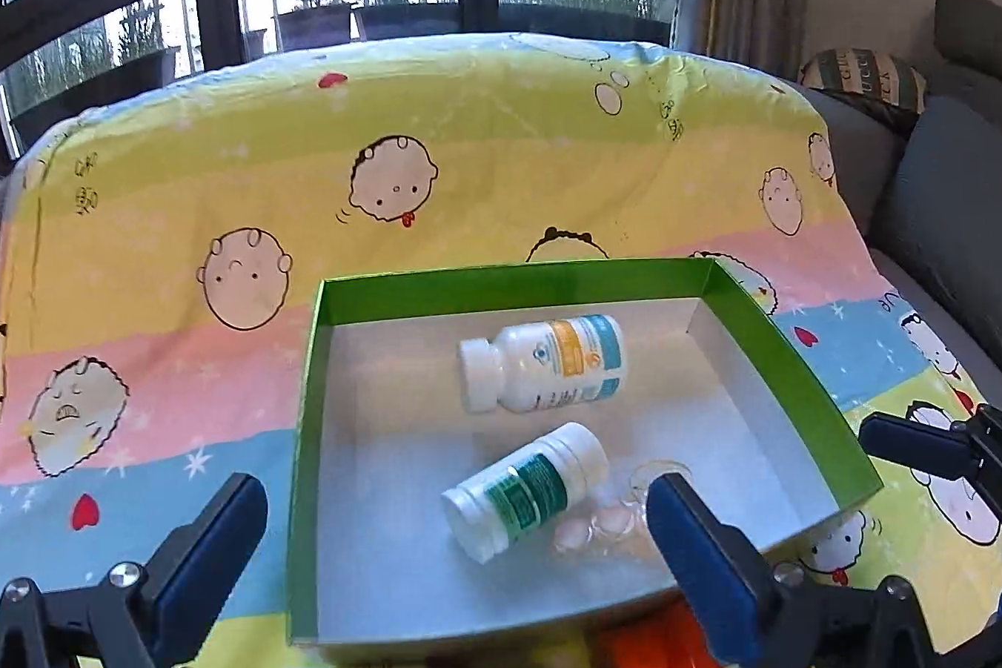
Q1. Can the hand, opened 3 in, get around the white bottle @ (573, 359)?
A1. yes

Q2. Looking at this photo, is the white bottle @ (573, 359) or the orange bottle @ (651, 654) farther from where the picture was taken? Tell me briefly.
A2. The white bottle is further away.

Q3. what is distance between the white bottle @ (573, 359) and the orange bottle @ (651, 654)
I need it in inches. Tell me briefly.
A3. That's roughly 6.2 in.

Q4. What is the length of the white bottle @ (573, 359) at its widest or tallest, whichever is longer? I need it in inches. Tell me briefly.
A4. Roughly 3.7 in.

